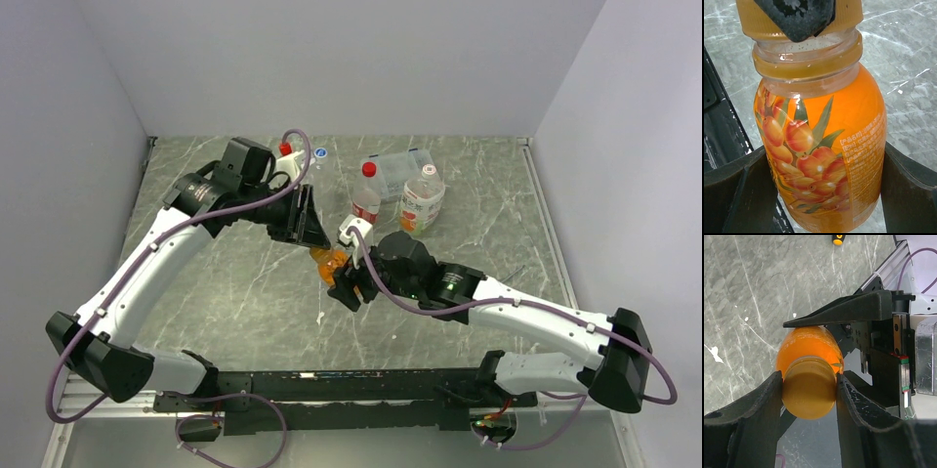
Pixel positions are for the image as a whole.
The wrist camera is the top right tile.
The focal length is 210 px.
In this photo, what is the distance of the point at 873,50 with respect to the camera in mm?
357

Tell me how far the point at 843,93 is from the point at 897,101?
0.931 ft

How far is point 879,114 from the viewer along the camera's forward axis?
84 mm

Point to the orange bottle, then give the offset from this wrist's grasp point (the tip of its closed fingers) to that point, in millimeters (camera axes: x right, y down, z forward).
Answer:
(823,160), offset (-6, -2, -72)

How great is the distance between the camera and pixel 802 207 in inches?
3.87

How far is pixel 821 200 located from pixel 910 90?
0.29 meters

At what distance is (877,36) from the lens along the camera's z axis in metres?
0.36

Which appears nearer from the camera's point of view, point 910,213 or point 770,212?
point 910,213

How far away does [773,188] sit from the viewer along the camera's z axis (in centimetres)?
12.5

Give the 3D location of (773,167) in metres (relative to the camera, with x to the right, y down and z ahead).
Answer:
(-0.020, 0.021, 0.091)

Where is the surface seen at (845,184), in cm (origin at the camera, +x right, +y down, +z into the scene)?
(1.0, 2.8, 8.6)

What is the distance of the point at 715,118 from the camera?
1.252 feet

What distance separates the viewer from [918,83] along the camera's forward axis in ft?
1.09

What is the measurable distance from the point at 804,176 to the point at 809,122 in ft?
0.07

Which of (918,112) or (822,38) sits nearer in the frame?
(822,38)

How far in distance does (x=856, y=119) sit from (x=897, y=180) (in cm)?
3.7

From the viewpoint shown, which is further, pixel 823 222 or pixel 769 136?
pixel 823 222

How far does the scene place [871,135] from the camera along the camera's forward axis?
81 mm
